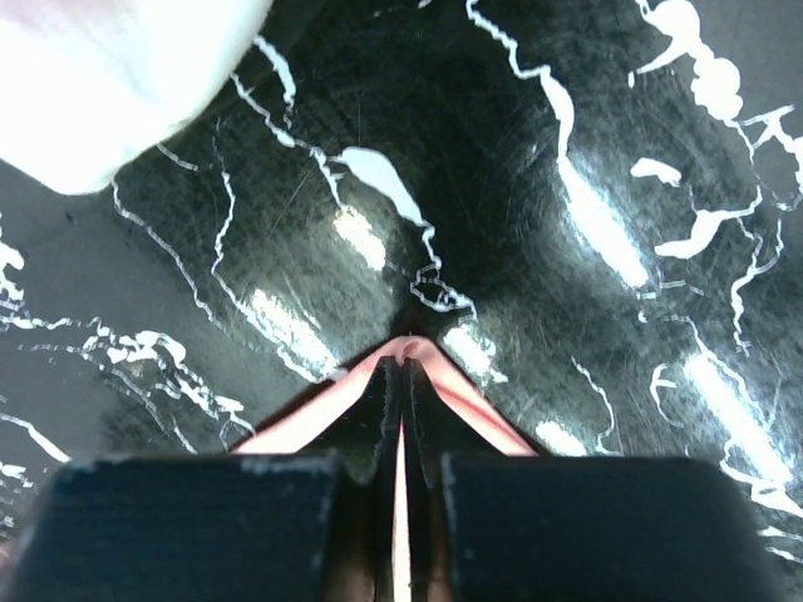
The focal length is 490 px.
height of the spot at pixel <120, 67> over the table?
2.8 centimetres
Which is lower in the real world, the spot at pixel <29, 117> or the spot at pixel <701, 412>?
the spot at pixel <701, 412>
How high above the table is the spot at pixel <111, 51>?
2.9 centimetres
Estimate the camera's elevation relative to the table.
11.8 centimetres
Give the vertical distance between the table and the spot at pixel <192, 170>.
0.0 centimetres
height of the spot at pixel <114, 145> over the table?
2.0 centimetres
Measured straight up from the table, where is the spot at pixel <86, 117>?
2.6 centimetres
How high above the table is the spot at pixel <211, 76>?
1.9 centimetres
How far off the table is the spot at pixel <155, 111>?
2.1 centimetres
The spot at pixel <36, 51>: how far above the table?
3.4 centimetres
